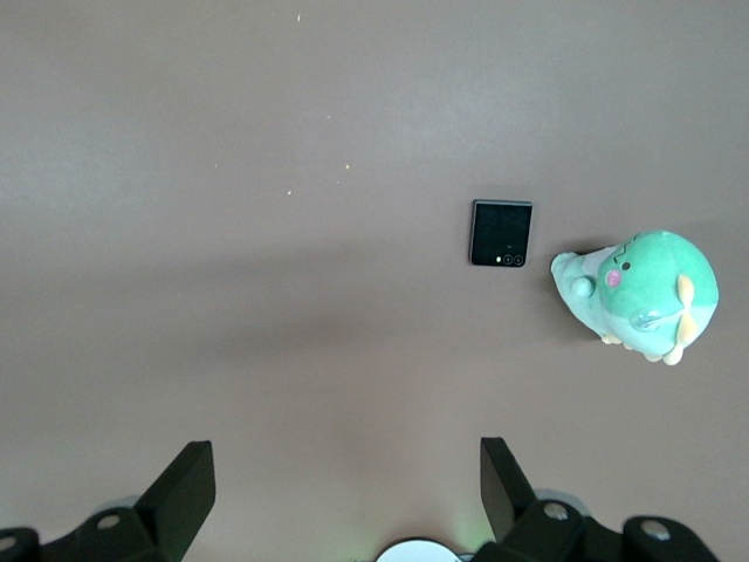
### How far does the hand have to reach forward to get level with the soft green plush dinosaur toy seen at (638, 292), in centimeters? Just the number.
26.6

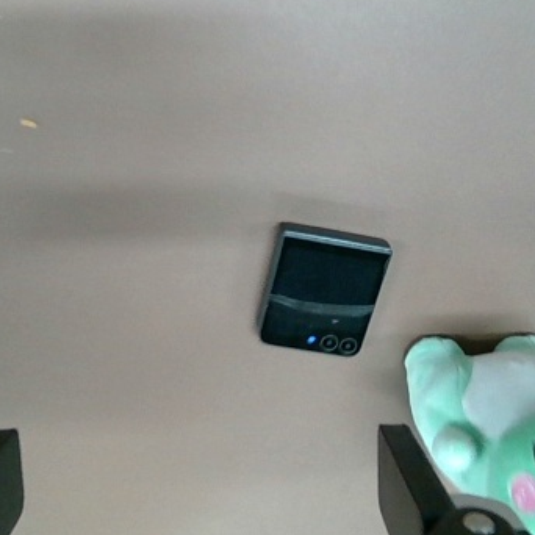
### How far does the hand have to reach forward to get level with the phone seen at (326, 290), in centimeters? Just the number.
22.8

